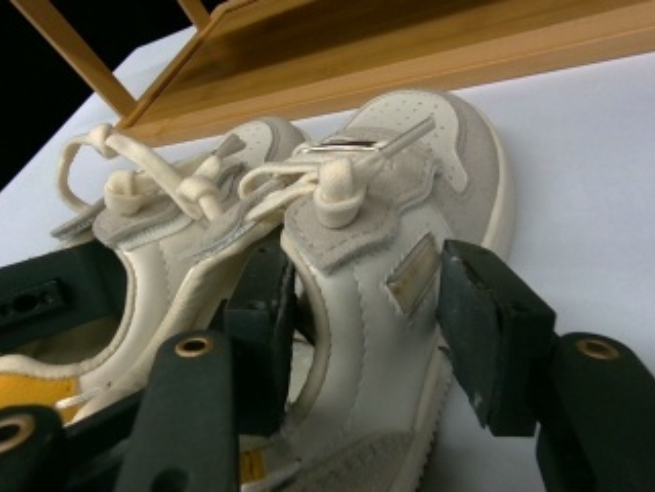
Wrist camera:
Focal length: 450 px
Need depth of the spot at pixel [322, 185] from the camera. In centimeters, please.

The depth is 9.0 cm.

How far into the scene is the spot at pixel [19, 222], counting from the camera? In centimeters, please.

Roughly 36.1 cm.

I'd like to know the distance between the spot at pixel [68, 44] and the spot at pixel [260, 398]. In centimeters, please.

36.1 cm or so.

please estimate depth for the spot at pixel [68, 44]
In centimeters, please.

Roughly 33.0 cm from the viewpoint.

